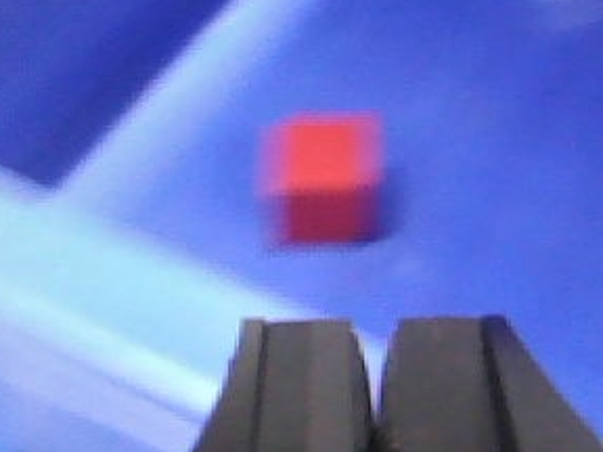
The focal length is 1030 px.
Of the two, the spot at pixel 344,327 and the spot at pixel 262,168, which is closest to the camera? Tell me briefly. It's the spot at pixel 344,327.
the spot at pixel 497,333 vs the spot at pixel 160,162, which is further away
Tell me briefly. The spot at pixel 160,162 is the more distant one.
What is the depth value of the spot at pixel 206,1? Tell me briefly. It's 50.3 cm away.
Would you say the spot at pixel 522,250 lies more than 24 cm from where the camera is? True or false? true
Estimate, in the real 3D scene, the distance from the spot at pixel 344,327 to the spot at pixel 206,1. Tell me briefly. 41.3 cm
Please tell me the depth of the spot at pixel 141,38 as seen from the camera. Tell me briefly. About 47.9 cm.
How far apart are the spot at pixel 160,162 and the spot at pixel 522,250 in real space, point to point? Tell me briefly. My estimate is 15.4 cm.
